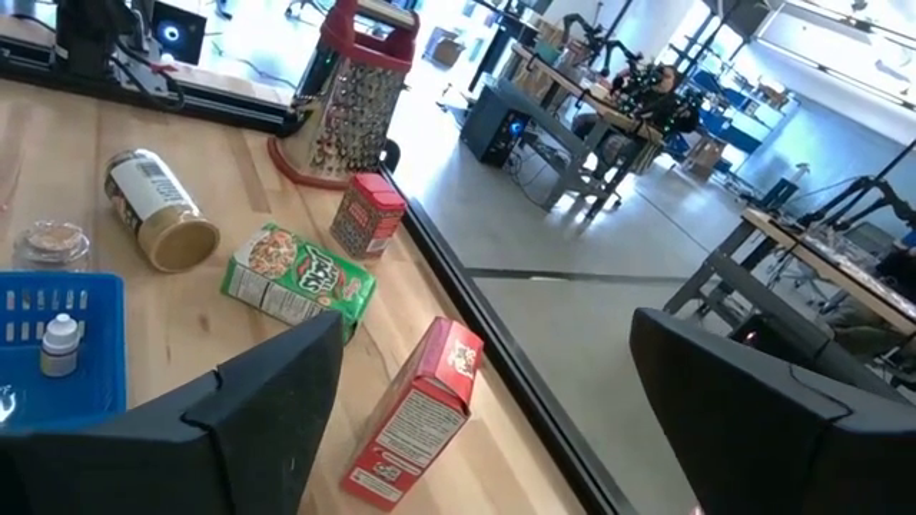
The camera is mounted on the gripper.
Suppose a toy car drives from the small white-capped bottle seen at (62,329) straight to the photo's left side. Does it have to cross the middle of the photo?
no
If the image is read out row by row starting from the top, is the jar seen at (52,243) reached before the small white-capped bottle seen at (62,329)?
yes
From which side should air be blown at the jar to move it toward the photo's middle, left or right?
left
